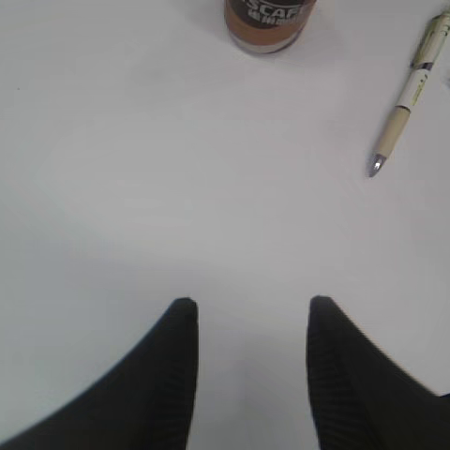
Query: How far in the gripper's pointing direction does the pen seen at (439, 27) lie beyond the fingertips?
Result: Estimated 0.264 meters.
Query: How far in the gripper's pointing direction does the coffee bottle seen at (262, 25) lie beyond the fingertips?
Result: Estimated 0.206 meters.
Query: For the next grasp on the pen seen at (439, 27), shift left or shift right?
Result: Right.
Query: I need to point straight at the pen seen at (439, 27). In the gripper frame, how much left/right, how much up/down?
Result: Go 0.137 meters to the right and 0.074 meters up.
